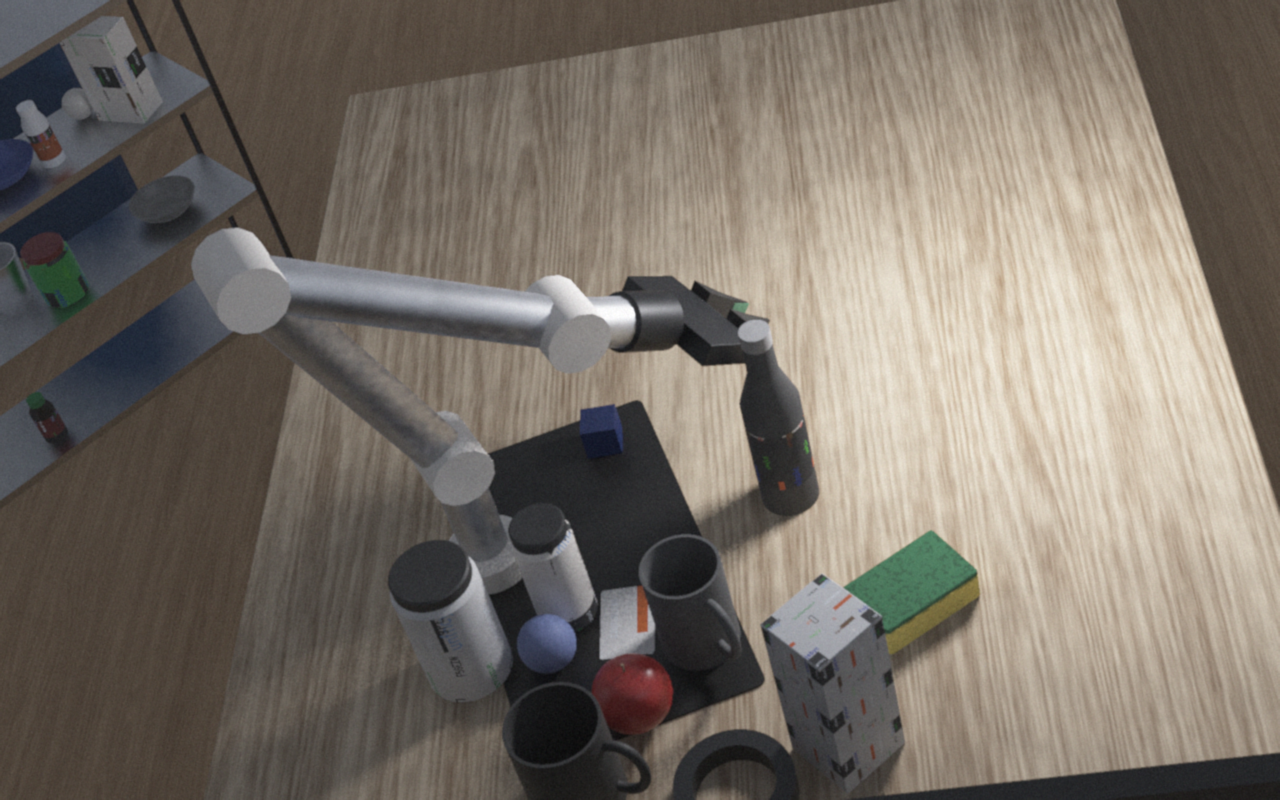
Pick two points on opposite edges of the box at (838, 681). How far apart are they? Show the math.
Actual size ≈ 10.3 cm
Edges: (779, 697), (891, 668)
Apparent size = √((891 − 779)² + (697 − 668)²) = 116 px
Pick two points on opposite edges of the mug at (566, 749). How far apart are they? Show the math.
Actual size ≈ 8.7 cm
Edges: (516, 772), (608, 731)
Apparent size = √((608 − 516)² + (772 − 731)²) = 101 px
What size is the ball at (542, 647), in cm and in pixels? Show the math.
Actual size ≈ 5.5 cm
Edges: (526, 664), (567, 623)
Apparent size = √((567 − 526)² + (664 − 623)²) = 58 px
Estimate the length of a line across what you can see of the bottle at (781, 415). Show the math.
Actual size ≈ 5.7 cm
Edges: (744, 424), (802, 411)
Apparent size = √((802 − 744)² + (424 − 411)²) = 59 px
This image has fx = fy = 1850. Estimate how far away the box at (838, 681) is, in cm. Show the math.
Depth = focal length × actual size ÷ apparent size = 1850 × 10.3 ÷ 116 = 164.3 cm
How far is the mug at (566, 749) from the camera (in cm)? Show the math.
Depth = focal length × actual size ÷ apparent size = 1850 × 8.7 ÷ 101 = 159.4 cm
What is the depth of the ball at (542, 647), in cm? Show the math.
Depth = focal length × actual size ÷ apparent size = 1850 × 5.5 ÷ 58 = 175.4 cm
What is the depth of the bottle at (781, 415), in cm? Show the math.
Depth = focal length × actual size ÷ apparent size = 1850 × 5.7 ÷ 59 = 178.7 cm
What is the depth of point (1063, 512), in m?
1.807
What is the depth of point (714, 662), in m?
1.754
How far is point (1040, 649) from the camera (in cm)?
169.9
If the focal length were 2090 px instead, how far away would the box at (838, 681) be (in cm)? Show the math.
Depth = focal length × actual size ÷ apparent size = 2090 × 10.3 ÷ 116 = 185.6 cm
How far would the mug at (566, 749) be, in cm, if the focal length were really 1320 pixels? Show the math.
Depth = focal length × actual size ÷ apparent size = 1320 × 8.7 ÷ 101 = 113.7 cm
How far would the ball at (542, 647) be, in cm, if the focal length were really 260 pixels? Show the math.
Depth = focal length × actual size ÷ apparent size = 260 × 5.5 ÷ 58 = 24.7 cm
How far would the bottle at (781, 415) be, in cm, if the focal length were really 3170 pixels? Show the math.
Depth = focal length × actual size ÷ apparent size = 3170 × 5.7 ÷ 59 = 306.3 cm
